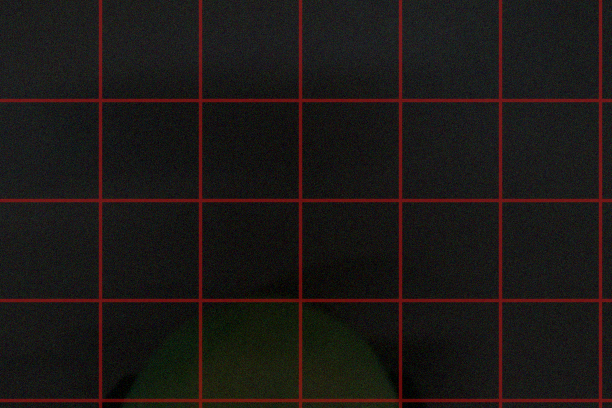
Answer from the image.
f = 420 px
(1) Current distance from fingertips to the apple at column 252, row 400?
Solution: 7.1 cm
